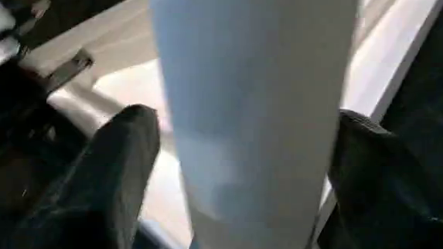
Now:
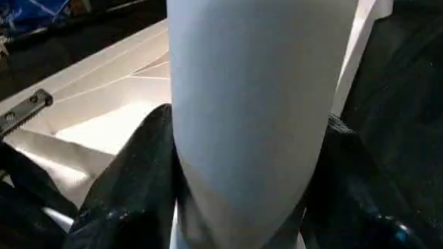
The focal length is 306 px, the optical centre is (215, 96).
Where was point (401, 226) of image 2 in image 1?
on the gripper
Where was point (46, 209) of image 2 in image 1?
hidden
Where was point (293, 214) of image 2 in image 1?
on the gripper
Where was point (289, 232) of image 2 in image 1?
on the gripper
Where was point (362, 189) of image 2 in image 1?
on the gripper
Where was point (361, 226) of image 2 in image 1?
on the gripper
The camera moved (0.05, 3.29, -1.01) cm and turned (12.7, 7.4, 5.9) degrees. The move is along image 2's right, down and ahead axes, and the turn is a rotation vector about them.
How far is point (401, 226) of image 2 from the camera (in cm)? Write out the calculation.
Same point in image 1: it moves with the camera, so can't triangulate
Depth ≈ 4.9 cm
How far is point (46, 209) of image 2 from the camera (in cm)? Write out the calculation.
Same point in image 1: hidden, so can't triangulate
Depth ≈ 21.0 cm
